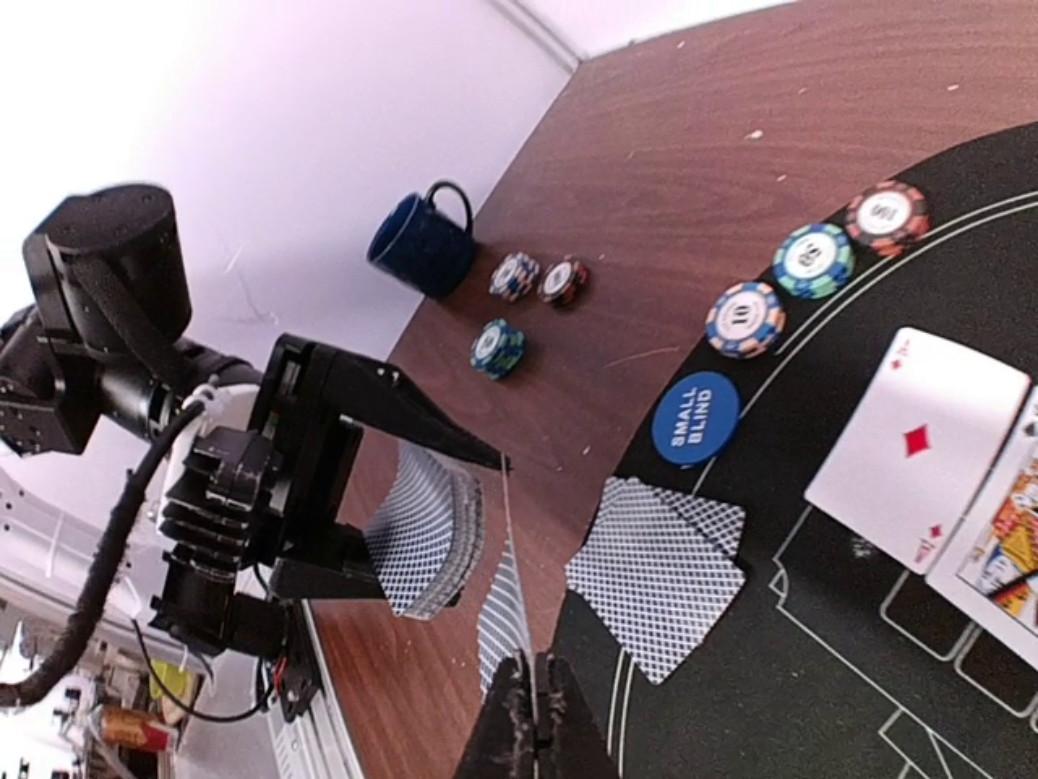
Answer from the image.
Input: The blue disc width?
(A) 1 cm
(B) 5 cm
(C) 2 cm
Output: B
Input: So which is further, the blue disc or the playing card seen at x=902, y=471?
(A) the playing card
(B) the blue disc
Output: B
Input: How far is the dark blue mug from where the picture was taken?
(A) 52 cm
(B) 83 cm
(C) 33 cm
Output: A
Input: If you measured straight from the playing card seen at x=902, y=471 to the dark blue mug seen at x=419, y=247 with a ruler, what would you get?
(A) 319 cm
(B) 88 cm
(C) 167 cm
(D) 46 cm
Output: D
